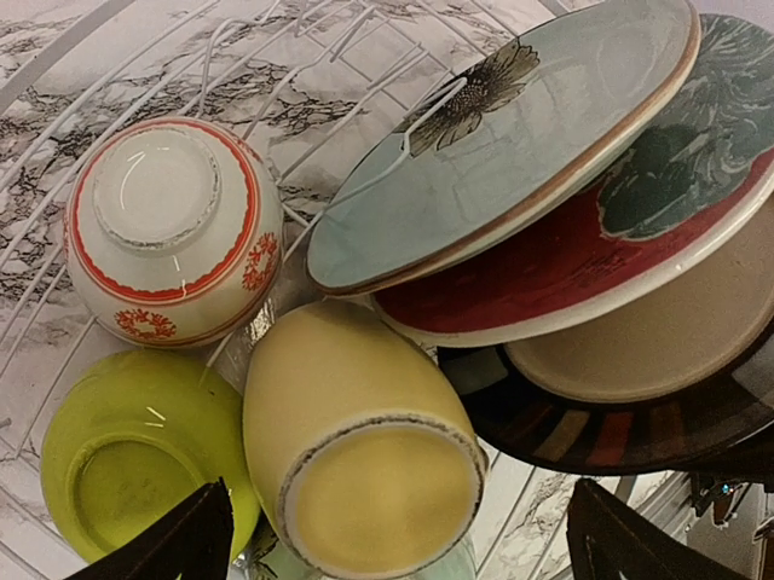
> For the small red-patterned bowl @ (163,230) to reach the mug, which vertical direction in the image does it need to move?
down
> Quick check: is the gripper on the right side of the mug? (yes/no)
yes
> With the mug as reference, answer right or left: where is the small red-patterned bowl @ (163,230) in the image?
left
